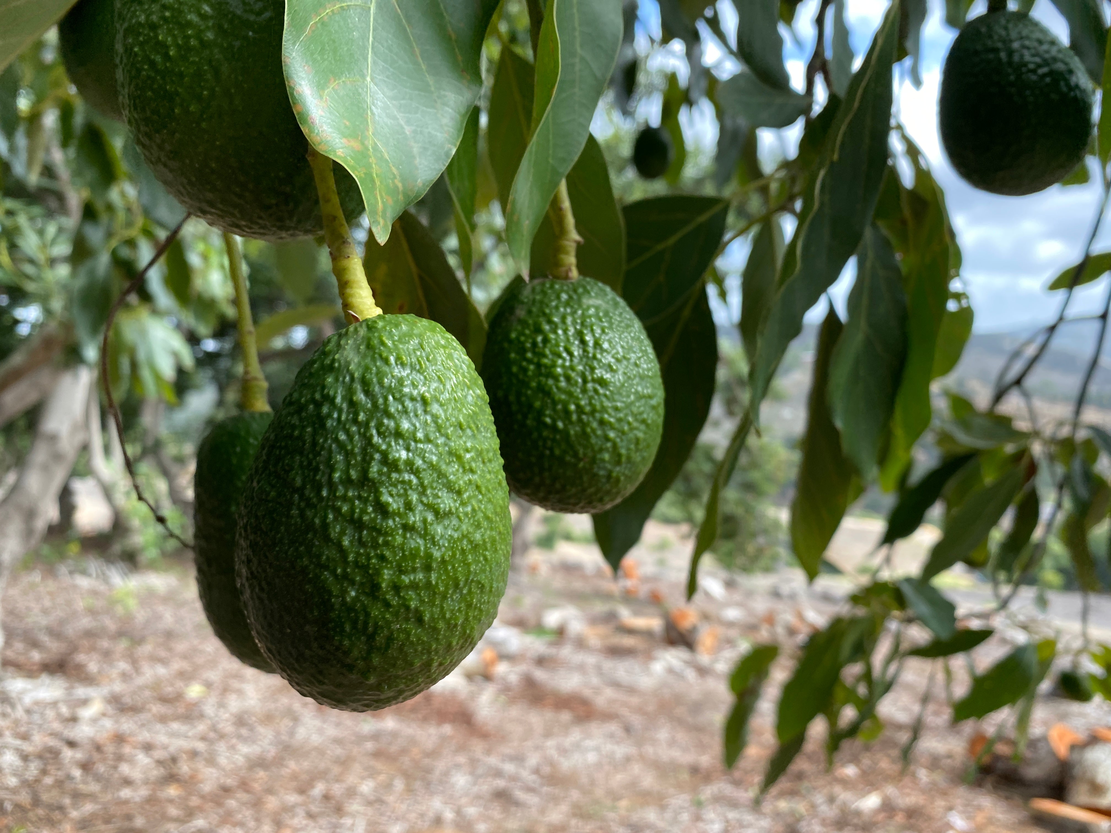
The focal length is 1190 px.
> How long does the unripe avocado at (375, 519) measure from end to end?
About 9.5 centimeters, I think.
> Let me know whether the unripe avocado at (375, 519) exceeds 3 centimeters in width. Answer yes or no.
Yes
